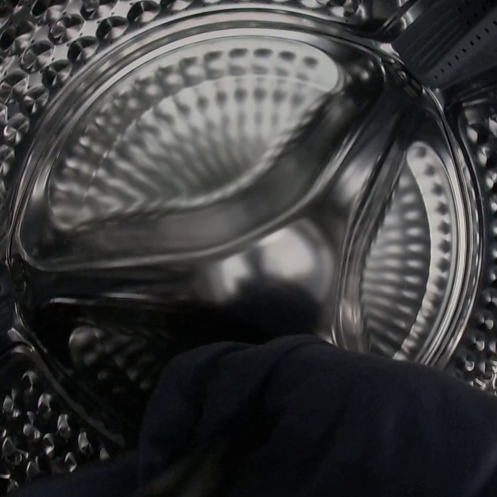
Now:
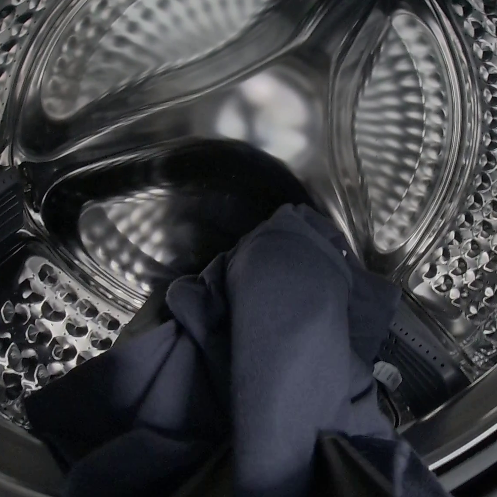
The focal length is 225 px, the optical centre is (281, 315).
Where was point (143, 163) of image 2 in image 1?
[146, 310]
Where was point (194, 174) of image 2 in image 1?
[197, 328]
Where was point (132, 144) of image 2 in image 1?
[135, 283]
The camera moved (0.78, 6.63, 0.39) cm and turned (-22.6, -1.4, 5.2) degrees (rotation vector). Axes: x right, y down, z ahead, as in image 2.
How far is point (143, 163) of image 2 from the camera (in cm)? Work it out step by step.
Same point in image 1: (146, 310)
Lens distortion: too large to triangulate
Estimated depth ≈ 14.5 cm
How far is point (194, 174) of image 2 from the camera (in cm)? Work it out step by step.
Same point in image 1: (197, 328)
Lens distortion: too large to triangulate
Estimated depth ≈ 16.0 cm
